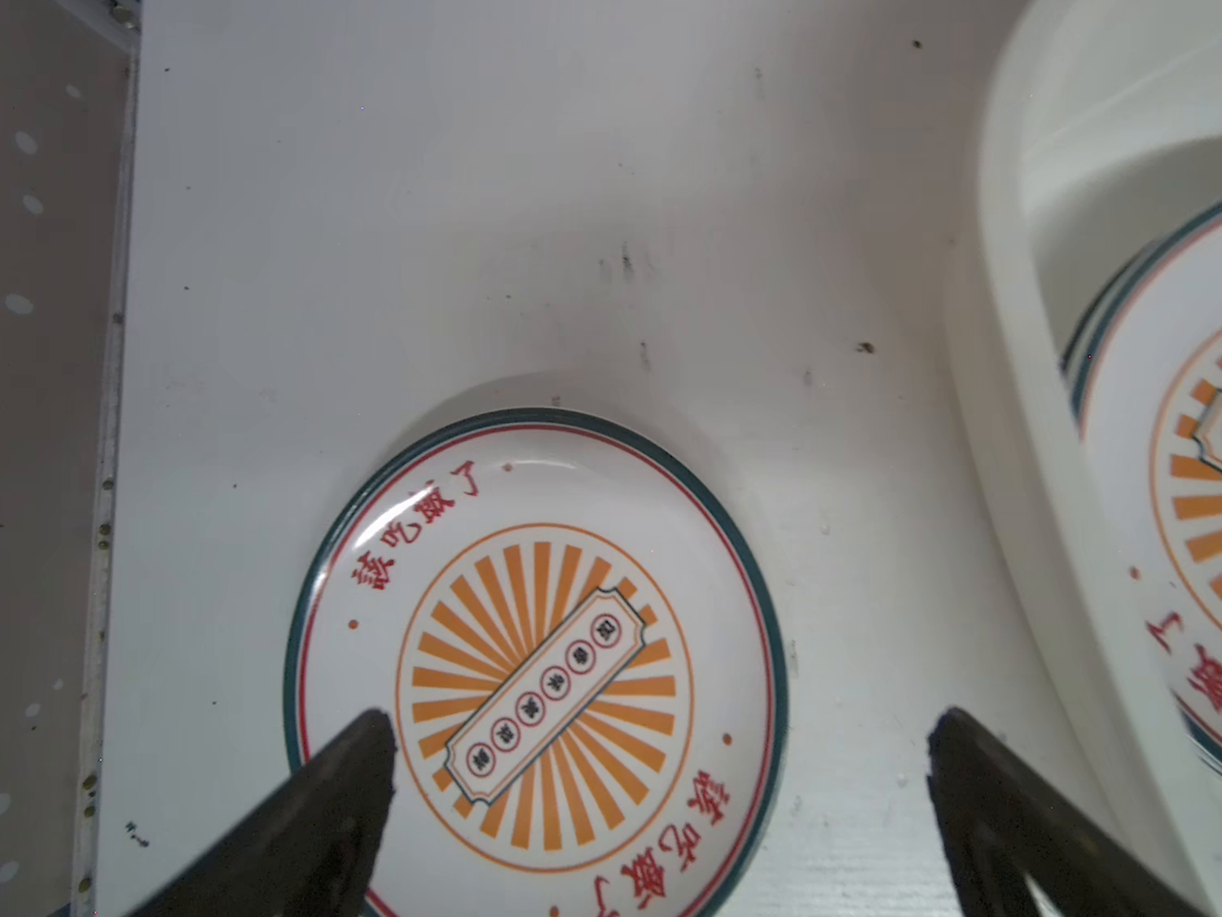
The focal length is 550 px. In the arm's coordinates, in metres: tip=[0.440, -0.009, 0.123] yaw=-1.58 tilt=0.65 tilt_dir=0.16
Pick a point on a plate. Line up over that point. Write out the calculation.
Plate: at (534, 601)
Spot straight below the gripper: (691, 626)
Error right in the image ≈ -0.059 m
Error up in the image ≈ 0.007 m
Image right, in the arm's axes = (cos(yaw), sin(yaw)) = (cos(-1.58), sin(-1.58)) = (-0.009, -1.000)
Image up, in the arm's axes = (-sin(yaw), cos(yaw)) = (1.000, -0.009)
Move = error right × image right + error up × image up = -0.059 × (-0.009, -1.000) + 0.007 × (1.000, -0.009) = (0.008, 0.059) m
Goal = tip + move = (0.440, -0.009) + (0.008, 0.059) = (0.448, 0.050) m
Length of the move = √(0.008² + 0.059²) = 0.060 m
Lined up to begin with (within 0.02 m)? 0.060 ≥ 0.02, so no
